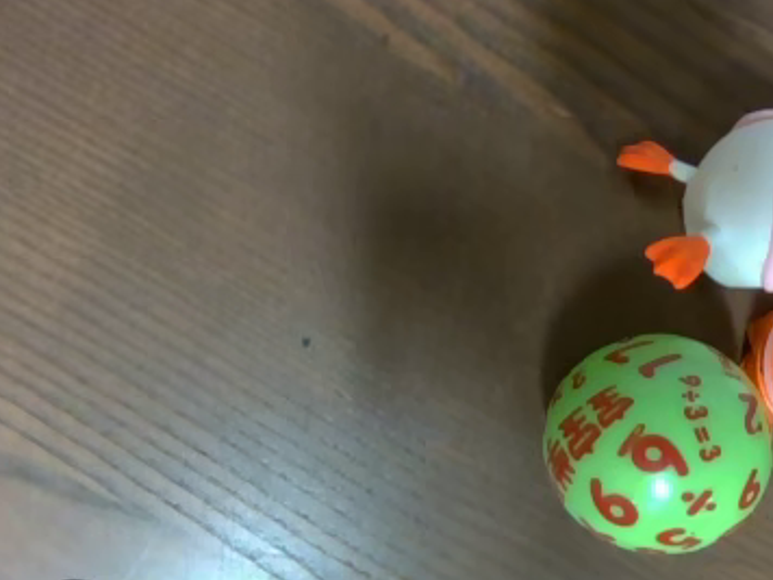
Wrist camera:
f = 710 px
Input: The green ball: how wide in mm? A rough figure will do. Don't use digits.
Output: fifty-nine millimetres
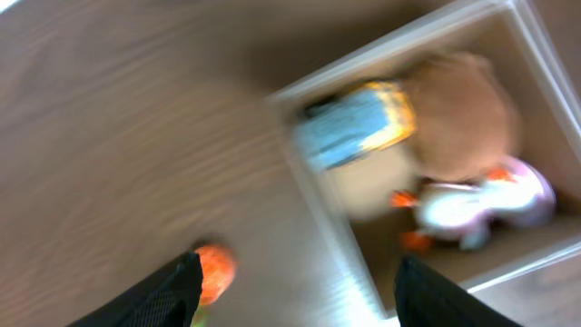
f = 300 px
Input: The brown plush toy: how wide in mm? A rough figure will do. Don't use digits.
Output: seventy-three millimetres
